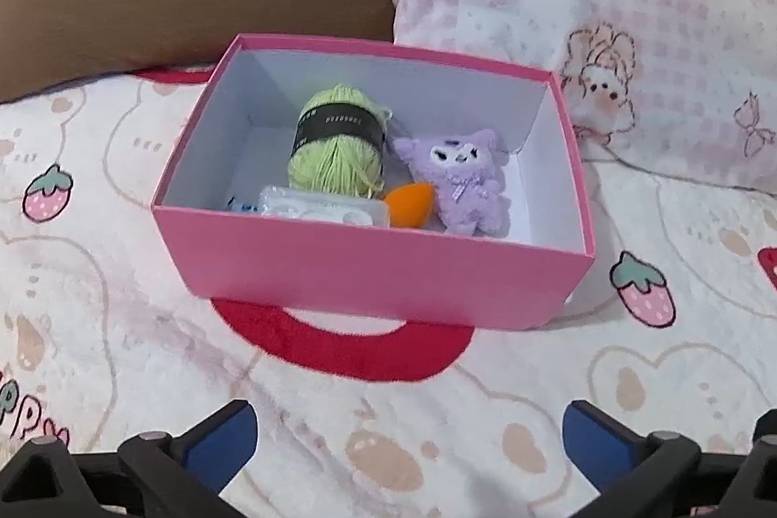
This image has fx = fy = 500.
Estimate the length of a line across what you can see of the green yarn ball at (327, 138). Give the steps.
Physical span ≈ 7.5 cm
Opposite edges: (295, 134), (384, 145)
Span in the image = √((384 − 295)² + (145 − 134)²) = 90 px
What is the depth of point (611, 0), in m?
0.419
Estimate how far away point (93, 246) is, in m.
0.381
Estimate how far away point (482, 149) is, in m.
0.446
